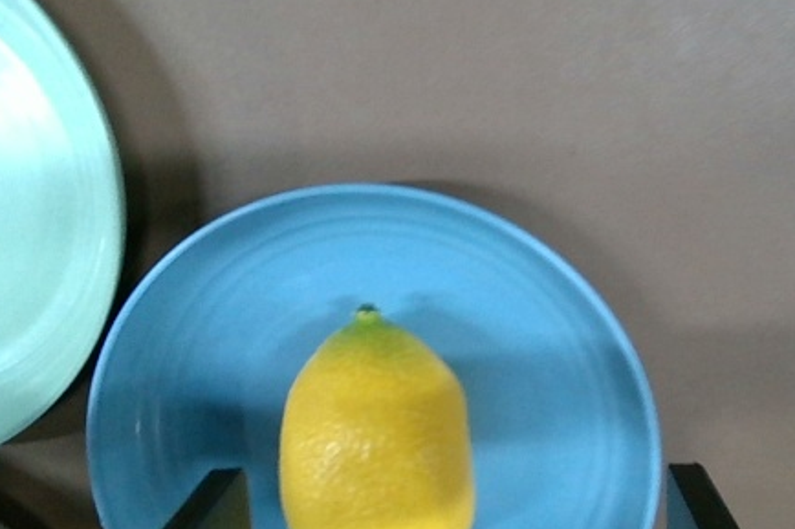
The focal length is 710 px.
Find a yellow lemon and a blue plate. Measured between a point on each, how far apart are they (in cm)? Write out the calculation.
Yellow lemon: at (376, 454), depth ≈ 20.1 cm
Blue plate: at (539, 361), depth ≈ 24.6 cm
Difference across the image ≈ 5.1 cm
Depth difference = 24.6 - 20.1 = 4.5 cm
Distance = √(difference across the image² + depth difference²) = √(5.1² + 4.5²) = 6.8 cm
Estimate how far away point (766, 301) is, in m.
0.253
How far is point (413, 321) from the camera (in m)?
0.247
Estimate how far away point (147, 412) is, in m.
0.245
